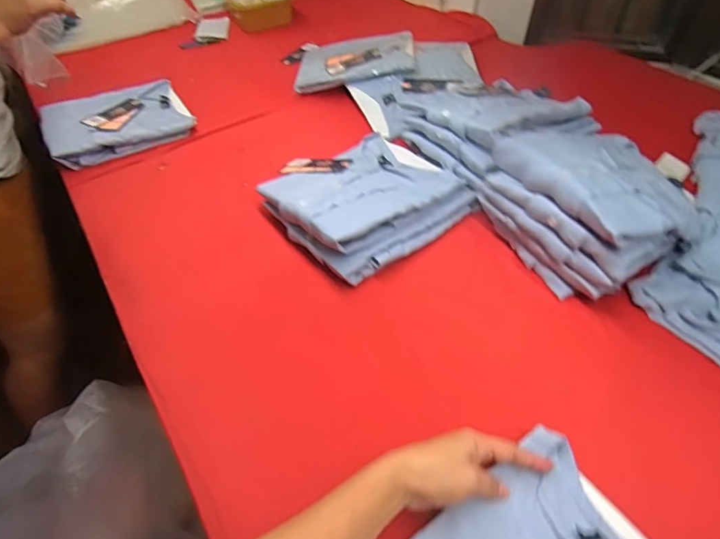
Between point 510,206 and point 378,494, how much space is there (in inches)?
15.70

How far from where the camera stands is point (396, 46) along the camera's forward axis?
1.010 m

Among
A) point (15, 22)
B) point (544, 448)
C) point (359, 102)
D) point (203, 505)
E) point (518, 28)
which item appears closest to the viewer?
point (544, 448)

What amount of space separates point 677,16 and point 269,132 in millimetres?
1169

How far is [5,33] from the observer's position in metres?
0.728

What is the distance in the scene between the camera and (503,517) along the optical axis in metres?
0.421

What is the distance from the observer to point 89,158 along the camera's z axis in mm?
846

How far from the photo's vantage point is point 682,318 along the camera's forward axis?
56.5 cm

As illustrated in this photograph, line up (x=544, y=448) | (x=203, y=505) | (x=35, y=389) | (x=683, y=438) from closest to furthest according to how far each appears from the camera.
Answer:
(x=544, y=448)
(x=683, y=438)
(x=203, y=505)
(x=35, y=389)

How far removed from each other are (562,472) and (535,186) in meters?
0.322

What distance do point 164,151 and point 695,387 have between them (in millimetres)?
908

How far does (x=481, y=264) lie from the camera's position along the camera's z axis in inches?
25.88

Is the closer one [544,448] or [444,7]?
[544,448]

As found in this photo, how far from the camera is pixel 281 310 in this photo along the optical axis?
2.221ft

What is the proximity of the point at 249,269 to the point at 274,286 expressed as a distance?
0.049m

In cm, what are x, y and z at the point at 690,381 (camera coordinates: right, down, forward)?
(38.0, 12.8, 53.6)

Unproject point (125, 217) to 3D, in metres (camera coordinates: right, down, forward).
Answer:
(-0.379, -0.085, 0.746)

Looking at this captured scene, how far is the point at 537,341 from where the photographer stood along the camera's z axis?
2.048 ft

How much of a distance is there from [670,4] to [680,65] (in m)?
0.177

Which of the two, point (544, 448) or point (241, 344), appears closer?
point (544, 448)

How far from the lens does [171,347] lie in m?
0.631

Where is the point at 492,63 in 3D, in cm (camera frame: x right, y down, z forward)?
(31.3, -49.0, 106.9)

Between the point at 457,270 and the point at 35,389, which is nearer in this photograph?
the point at 457,270
